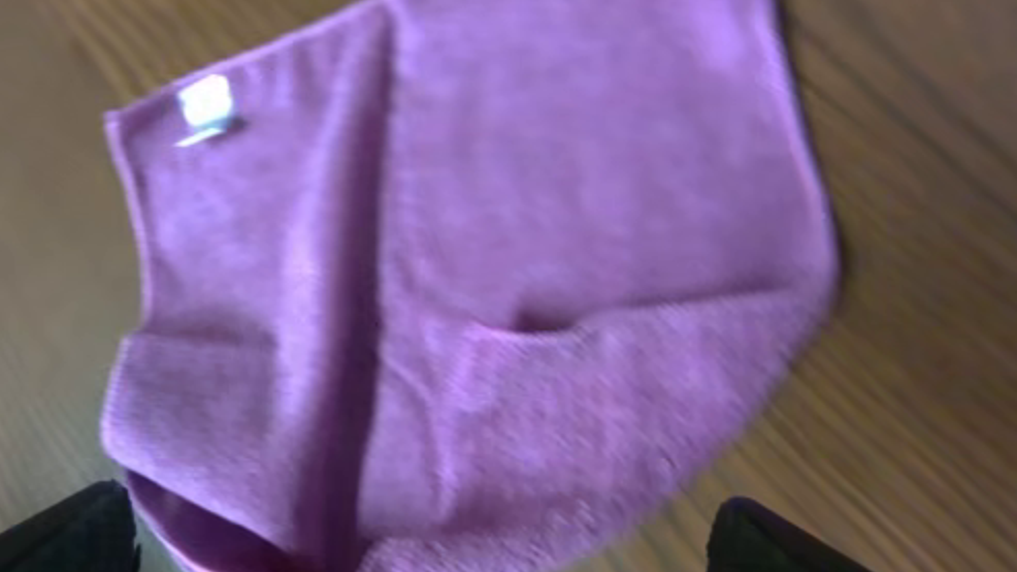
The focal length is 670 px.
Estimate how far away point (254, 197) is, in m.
0.30
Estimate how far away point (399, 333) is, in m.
0.28
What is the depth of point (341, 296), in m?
0.28
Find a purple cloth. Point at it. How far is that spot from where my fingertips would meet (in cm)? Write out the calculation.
Where the fingertips would meet: at (417, 544), depth ≈ 9.5 cm
Purple cloth: at (491, 267), depth ≈ 26.9 cm
Ahead = object depth − fingertip depth = 26.9 − 9.5 = 17.4 cm
Right of the fingertips ≈ 2.9 cm
Down from the fingertips ≈ -4.7 cm
Distance = √(ahead² + right² + down²) = √(17.4² + 2.9² + (-4.7)²) = 18.3 cm
